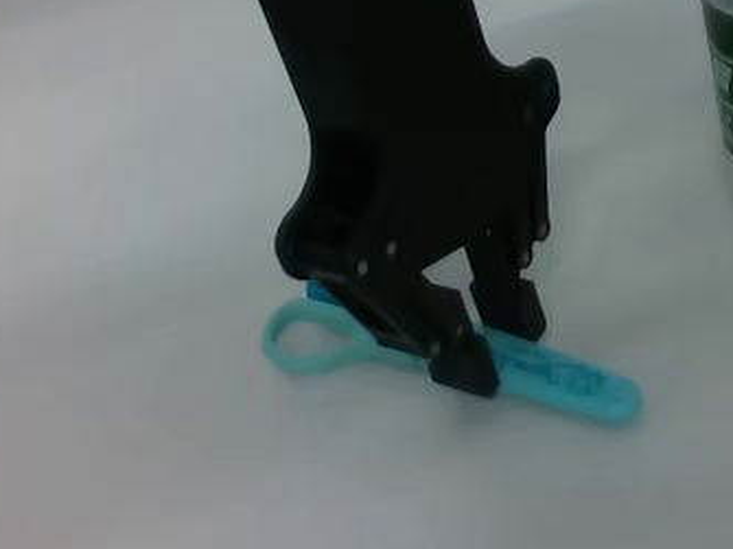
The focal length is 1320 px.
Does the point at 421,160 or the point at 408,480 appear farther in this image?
the point at 408,480

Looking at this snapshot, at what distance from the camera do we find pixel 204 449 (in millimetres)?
392

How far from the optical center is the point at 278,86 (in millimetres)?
529

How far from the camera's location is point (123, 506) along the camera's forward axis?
38.5 centimetres

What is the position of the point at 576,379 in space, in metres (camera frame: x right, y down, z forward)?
(0.057, 0.029, 0.358)

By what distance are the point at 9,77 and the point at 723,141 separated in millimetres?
340

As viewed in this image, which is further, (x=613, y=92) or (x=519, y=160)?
(x=613, y=92)

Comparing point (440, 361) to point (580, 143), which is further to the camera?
point (580, 143)

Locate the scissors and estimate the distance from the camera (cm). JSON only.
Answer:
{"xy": [548, 379], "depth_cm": 36.0}

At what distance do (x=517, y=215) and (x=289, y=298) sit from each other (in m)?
0.105

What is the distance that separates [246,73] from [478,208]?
0.242m

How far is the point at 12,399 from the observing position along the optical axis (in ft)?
1.424

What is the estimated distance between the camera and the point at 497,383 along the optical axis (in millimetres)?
363

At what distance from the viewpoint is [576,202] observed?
0.424 meters

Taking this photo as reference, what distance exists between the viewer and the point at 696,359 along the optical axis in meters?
0.359

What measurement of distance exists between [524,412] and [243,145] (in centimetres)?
18.8

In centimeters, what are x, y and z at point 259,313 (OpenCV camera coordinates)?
(-3.4, 1.2, 42.9)

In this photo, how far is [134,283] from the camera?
46.0 centimetres
